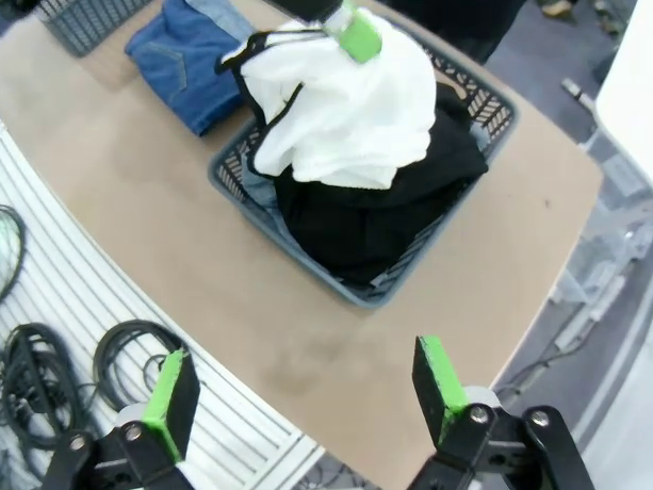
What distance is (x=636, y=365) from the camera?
124.3 centimetres

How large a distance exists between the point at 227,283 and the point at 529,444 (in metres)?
0.427

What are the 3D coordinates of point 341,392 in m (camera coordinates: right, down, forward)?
(0.018, 0.178, 0.446)

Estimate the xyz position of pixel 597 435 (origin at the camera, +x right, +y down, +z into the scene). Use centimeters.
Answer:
(111.7, 77.4, 117.4)

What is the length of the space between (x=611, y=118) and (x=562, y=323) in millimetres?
1072

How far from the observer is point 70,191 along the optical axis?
19.42 inches

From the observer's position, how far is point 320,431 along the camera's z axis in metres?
0.434

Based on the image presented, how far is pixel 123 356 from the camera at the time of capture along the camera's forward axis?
1.888 ft

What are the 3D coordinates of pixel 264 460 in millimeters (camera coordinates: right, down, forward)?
(-99, 347, 553)

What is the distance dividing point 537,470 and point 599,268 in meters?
1.663

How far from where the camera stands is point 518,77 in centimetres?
161.3

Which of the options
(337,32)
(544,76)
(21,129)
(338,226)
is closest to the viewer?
(337,32)

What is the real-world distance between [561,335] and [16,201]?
5.997 feet

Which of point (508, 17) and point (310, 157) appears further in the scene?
point (508, 17)

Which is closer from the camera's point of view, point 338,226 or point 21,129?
point 338,226

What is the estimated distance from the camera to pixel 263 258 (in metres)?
0.480

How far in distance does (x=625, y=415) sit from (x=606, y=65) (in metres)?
1.917

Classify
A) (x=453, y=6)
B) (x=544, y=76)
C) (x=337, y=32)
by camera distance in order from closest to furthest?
(x=337, y=32) → (x=453, y=6) → (x=544, y=76)

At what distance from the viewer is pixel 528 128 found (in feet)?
1.761

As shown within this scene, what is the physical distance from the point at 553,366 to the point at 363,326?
50.28 inches

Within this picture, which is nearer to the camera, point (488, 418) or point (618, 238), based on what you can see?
point (488, 418)

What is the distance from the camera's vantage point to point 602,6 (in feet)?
5.964

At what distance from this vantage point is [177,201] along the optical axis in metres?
0.493
